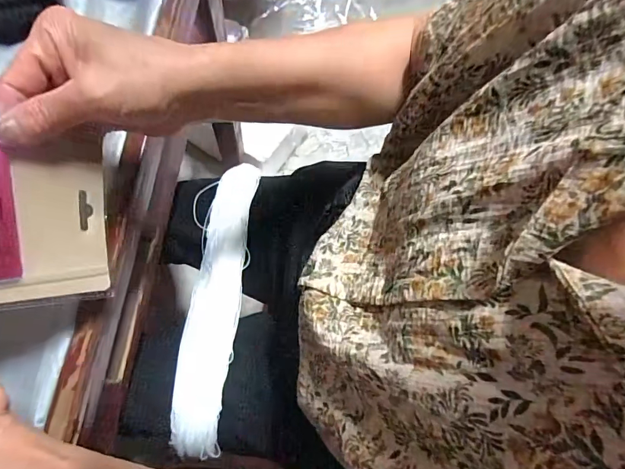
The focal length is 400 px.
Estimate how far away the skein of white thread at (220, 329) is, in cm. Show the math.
Edge pixels: (233, 167), (190, 458)
True size ≈ 38.0 cm
Apparent size = √((233 - 190)² + (458 - 167)²) = 294 px
Distance from the camera = focal length · true size / apparent size = 400 · 38.0 / 294 = 51.7 cm
